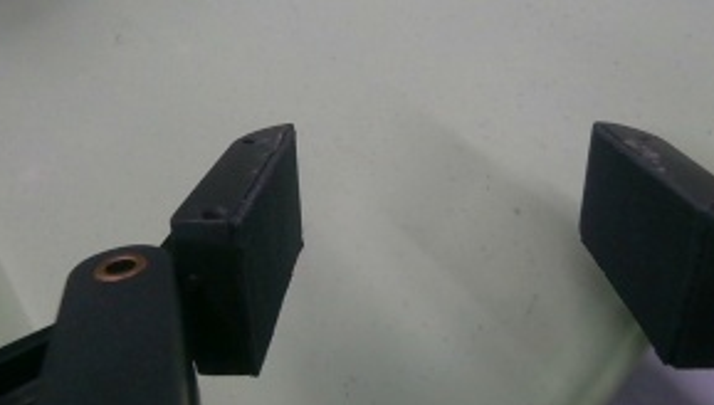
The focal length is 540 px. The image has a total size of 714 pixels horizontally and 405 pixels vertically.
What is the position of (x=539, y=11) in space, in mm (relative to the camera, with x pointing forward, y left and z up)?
(142, -50, 53)

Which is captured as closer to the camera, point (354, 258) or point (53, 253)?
point (354, 258)

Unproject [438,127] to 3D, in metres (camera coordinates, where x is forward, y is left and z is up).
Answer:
(0.141, -0.022, 0.020)

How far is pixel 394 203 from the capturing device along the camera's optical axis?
5.43 inches

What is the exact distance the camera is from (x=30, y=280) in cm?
18.3

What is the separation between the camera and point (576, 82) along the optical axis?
0.424 ft

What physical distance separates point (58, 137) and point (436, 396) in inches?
6.74

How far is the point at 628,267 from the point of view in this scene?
82 mm

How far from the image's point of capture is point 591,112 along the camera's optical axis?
4.90 inches

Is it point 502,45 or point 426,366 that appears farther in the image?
point 502,45

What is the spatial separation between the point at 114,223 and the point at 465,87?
0.384ft

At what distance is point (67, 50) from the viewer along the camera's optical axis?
0.229 meters

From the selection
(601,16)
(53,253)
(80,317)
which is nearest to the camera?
(80,317)

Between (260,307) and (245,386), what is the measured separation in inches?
2.48

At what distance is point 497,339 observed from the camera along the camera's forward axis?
0.114 m

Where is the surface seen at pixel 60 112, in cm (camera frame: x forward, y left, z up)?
(21.4, 11.3, 3.5)

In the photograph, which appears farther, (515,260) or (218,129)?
(218,129)

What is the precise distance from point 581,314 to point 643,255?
35mm

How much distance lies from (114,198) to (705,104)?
0.172 meters

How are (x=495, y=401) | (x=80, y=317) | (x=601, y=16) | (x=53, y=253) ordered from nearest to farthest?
(x=80, y=317) < (x=495, y=401) < (x=601, y=16) < (x=53, y=253)

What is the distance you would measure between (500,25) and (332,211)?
0.069 m

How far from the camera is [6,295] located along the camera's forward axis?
0.183m

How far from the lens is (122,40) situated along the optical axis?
0.709ft
